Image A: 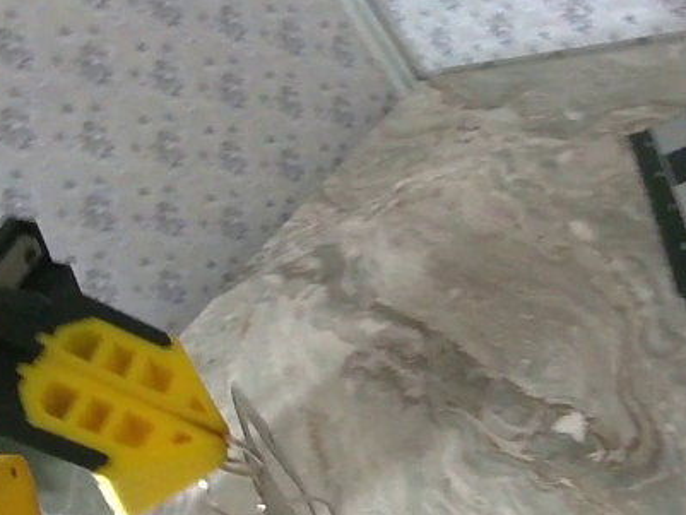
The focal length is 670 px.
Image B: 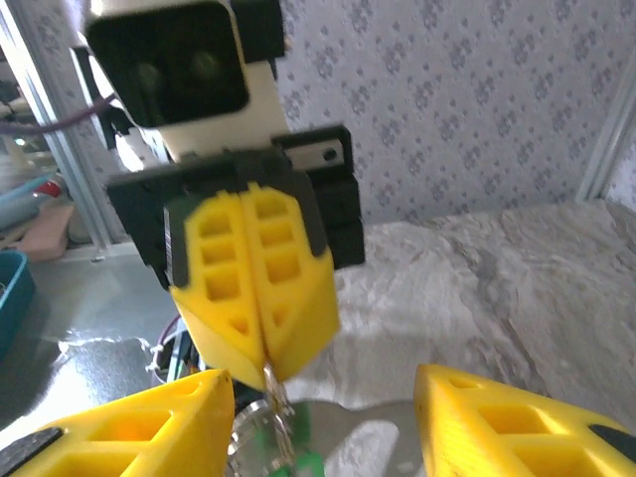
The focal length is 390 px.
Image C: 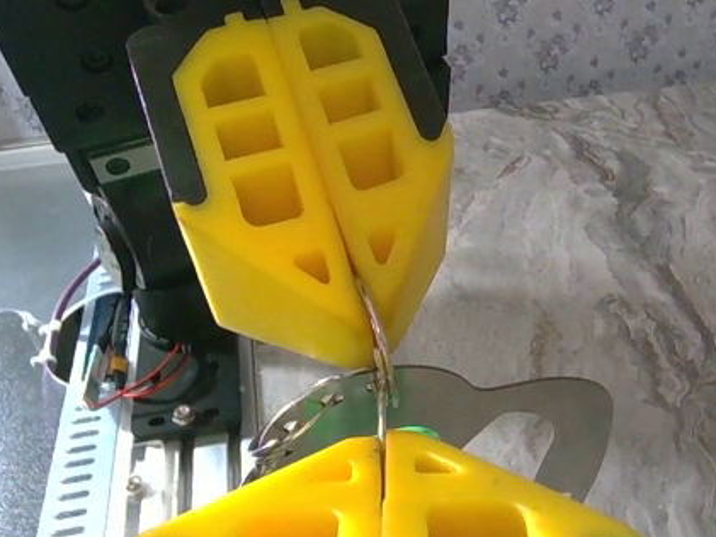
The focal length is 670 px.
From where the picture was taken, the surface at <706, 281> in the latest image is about 0.516 m away.
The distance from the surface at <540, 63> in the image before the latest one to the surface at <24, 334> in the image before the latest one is 0.943 m.
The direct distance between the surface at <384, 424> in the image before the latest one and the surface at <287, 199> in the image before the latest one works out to 0.373 m.
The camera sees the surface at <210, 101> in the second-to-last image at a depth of 0.135 m.
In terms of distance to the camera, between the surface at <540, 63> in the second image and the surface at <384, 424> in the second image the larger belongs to the surface at <540, 63> in the second image.
